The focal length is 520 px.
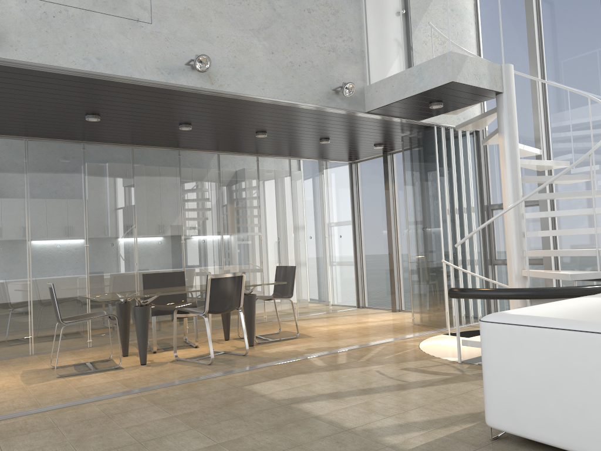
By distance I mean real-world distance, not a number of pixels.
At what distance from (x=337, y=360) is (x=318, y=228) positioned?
401cm

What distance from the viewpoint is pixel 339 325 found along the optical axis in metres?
7.62

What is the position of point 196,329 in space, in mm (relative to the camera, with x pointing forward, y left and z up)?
(6327, 1259, -1266)

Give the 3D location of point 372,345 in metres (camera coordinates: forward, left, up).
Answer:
(5.93, -0.83, -1.37)

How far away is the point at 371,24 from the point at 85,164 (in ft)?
13.4

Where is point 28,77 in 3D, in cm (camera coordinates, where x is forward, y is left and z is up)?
(438, 229, 125)

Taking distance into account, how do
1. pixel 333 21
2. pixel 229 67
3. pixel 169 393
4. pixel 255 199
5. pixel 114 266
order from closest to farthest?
pixel 169 393, pixel 229 67, pixel 333 21, pixel 114 266, pixel 255 199

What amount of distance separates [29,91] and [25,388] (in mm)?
2702

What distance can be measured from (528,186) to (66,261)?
610cm

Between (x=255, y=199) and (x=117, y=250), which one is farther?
(x=255, y=199)

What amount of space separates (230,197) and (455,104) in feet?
12.2

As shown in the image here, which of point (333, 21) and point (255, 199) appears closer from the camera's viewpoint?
point (333, 21)

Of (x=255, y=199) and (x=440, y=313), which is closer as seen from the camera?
(x=440, y=313)

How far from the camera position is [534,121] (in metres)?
6.68

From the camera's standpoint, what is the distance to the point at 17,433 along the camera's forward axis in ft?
11.4

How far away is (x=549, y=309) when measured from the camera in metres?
3.14

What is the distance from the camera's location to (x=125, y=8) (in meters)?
4.53

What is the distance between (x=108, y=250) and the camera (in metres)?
6.98

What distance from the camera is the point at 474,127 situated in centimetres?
647

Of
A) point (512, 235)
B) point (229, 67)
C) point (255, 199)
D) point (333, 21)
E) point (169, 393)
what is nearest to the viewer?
point (169, 393)

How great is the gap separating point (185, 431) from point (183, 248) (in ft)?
14.5

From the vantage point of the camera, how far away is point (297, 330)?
6.71m

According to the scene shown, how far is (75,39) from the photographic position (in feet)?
14.0
